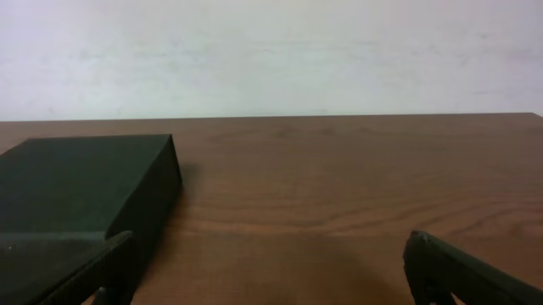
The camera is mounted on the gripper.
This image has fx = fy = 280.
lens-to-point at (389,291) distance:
10 inches
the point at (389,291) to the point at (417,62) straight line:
19 inches
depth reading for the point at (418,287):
3 inches
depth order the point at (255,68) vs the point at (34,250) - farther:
the point at (255,68)
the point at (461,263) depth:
3 inches
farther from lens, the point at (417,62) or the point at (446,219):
the point at (417,62)
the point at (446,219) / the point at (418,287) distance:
12 inches
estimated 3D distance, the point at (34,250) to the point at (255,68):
18 inches
